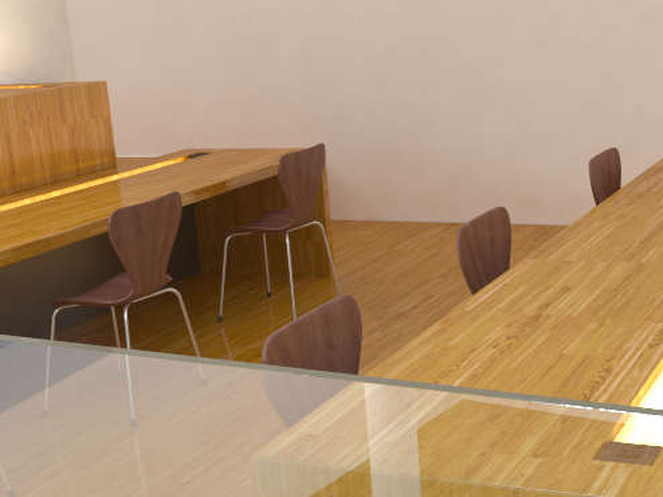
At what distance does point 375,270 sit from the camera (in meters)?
5.69

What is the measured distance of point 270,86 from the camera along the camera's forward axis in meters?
7.04

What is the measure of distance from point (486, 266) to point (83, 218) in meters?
1.60

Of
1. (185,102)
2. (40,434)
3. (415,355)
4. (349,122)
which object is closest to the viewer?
(40,434)

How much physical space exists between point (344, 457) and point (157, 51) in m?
5.90

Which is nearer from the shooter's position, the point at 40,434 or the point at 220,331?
the point at 40,434

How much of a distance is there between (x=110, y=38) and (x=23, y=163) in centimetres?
274

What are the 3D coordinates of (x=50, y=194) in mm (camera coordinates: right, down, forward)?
(-1110, -213, 4810)

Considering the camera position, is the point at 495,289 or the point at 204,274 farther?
the point at 204,274

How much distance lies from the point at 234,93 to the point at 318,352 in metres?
4.94

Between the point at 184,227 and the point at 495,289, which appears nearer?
the point at 495,289

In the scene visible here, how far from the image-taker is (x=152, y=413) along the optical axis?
1918 mm

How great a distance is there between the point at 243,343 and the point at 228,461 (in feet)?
9.23

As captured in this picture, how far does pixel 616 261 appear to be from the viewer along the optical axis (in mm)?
2961

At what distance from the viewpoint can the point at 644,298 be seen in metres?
2.60

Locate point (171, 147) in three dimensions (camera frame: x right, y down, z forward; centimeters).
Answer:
(-99, -62, 746)

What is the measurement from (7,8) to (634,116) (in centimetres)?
310

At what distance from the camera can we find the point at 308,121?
6972 millimetres

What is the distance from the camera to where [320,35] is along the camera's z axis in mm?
6812

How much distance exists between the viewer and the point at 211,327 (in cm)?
493

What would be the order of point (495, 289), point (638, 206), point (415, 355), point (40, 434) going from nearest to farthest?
point (40, 434)
point (415, 355)
point (495, 289)
point (638, 206)

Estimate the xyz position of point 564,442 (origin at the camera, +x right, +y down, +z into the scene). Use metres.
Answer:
(0.31, 0.25, 1.54)

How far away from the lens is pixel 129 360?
6.30 feet
